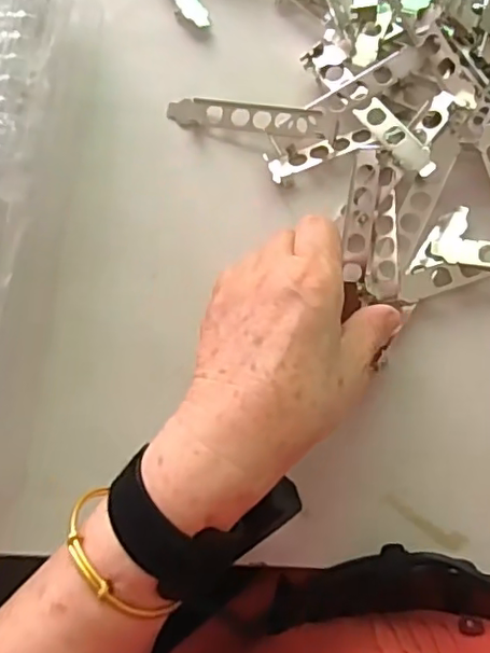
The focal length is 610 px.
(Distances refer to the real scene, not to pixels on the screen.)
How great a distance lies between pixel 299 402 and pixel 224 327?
5.7 cm

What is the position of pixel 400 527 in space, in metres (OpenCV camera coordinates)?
(0.089, 0.112, 0.361)

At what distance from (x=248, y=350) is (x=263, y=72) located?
0.226 metres

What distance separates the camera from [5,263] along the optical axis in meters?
0.360

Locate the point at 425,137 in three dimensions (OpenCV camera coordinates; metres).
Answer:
(0.114, -0.119, 0.366)

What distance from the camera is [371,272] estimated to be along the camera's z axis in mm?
372

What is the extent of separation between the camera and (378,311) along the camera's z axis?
344mm

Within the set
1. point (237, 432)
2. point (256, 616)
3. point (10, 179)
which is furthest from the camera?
point (256, 616)

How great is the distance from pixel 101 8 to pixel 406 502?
394 mm

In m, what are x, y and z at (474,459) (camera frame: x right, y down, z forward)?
(0.136, 0.077, 0.365)

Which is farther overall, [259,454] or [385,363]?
[385,363]

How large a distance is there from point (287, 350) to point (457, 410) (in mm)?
145

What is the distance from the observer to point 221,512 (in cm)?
27.8

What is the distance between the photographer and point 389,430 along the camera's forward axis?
0.371 m

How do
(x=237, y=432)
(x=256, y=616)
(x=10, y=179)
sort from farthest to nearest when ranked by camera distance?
(x=256, y=616) → (x=10, y=179) → (x=237, y=432)

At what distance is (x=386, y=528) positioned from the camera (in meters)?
0.362

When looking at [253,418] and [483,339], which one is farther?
[483,339]

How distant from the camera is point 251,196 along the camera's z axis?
0.401 meters

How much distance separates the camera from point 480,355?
369mm

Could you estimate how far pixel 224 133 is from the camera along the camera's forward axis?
40.7 centimetres

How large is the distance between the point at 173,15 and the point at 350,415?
30.5 centimetres

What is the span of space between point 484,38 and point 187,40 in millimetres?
207

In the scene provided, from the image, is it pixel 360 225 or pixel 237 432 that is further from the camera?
pixel 360 225
